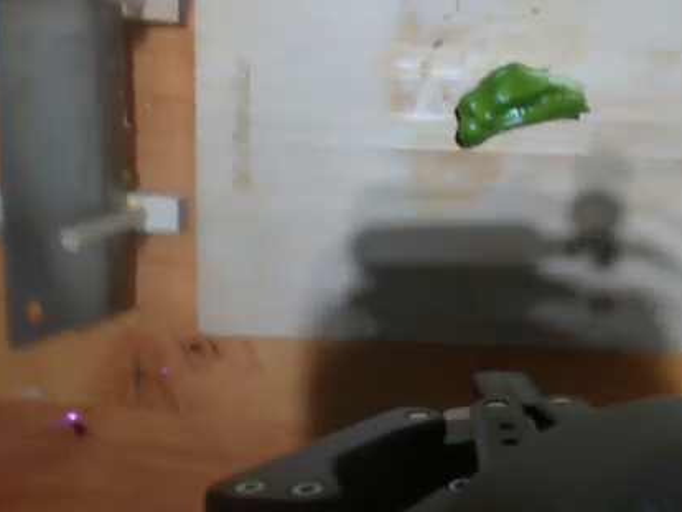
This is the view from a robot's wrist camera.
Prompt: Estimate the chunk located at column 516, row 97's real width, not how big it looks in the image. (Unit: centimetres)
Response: 3.4

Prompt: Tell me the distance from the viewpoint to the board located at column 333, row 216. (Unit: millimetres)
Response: 424

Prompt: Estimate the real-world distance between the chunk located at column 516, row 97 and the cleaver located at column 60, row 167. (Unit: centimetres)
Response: 23.5

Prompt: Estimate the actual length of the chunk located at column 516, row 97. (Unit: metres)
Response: 0.064

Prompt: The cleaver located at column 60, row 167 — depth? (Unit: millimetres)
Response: 373

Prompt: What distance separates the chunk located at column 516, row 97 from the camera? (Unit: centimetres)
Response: 39.0

